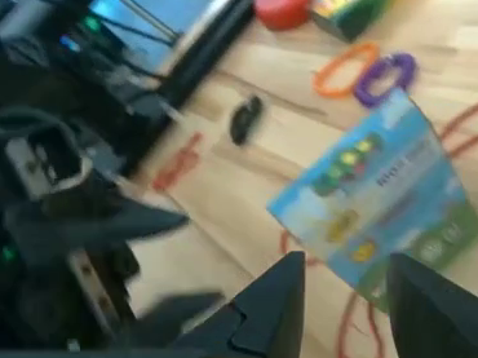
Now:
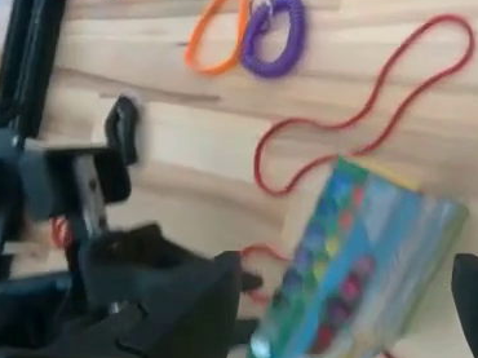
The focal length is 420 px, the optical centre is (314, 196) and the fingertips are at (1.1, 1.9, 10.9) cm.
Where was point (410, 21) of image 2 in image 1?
out of view
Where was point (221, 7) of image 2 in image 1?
[355, 55]
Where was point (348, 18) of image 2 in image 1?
[444, 81]
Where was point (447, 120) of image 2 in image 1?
out of view
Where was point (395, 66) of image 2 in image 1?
[466, 120]
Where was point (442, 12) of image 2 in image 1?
out of view
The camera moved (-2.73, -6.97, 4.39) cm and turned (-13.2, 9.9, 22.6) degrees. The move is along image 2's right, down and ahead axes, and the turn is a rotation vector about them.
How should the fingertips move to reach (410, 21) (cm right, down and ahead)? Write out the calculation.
Match in image 1: out of view, so can't triangulate
Depth ≈ 22.1 cm
Right of the camera = (x − centre x) × depth ÷ focal length = (410 − 314) × 22.1 ÷ 420 = 5.1 cm
Down from the camera = (y − centre y) × depth ÷ focal length = (21 − 196) × 22.1 ÷ 420 = -9.2 cm
From the fingertips = (right, down, depth) − fingertips = (5.1, -9.2, 22.1) − (1.1, 1.9, 10.9) = (4.0, -11.1, 11.2) cm
Would the fingertips close on that exact spot? no
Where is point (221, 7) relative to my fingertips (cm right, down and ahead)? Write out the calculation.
Match in image 1: (355, 55)
Lens distortion: small
Corrected for the turn = (355, 55) rotated by (13.2, -9.9, -22.6) degrees = (199, -54)
Disparity in y = -54 − 7 = -61 px
Pixels from centre = -54 − 196 = -250 px
Depth = (focal length × move down − pixels from centre × move ahead) ÷ disparity = (420 × (-6.97) − (-250) × 4.39) ÷ (-61) = (-2927.4 − (-1097.5)) ÷ (-61) = -1829.9 ÷ (-61) = 30.0 cm
Right of the camera = (x − centre x) × depth ÷ focal length = (221 − 314) × 30.0 ÷ 420 = -6.6 cm
Down from the camera = (y − centre y) × depth ÷ focal length = (7 − 196) × 30.0 ÷ 420 = -13.5 cm
From the fingertips = (right, down, depth) − fingertips = (-6.6, -13.5, 30.0) − (1.1, 1.9, 10.9) = (-7.7, -15.4, 19.1) cm
Would the fingertips close on that exact spot? no
